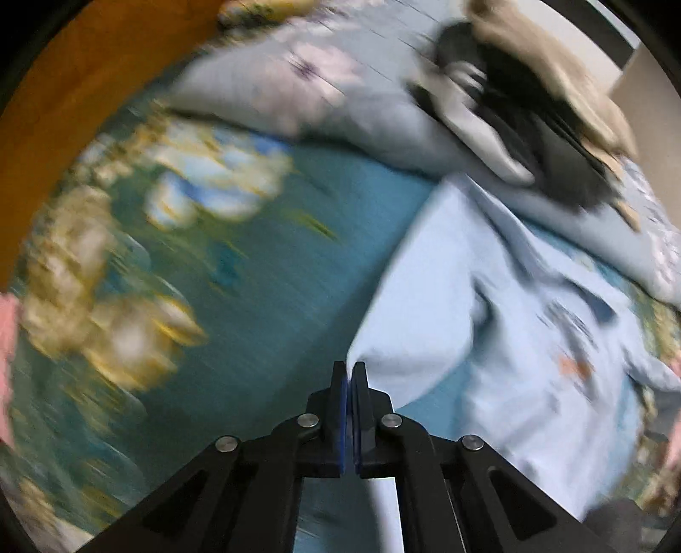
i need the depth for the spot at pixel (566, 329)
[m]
0.213 m
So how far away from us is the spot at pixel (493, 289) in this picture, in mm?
209 mm
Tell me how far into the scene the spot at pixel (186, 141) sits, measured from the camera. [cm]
23.7 cm
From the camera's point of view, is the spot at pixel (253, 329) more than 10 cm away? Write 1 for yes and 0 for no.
1
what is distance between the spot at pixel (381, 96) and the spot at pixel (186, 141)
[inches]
9.1 in
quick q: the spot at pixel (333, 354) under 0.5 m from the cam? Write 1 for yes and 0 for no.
1
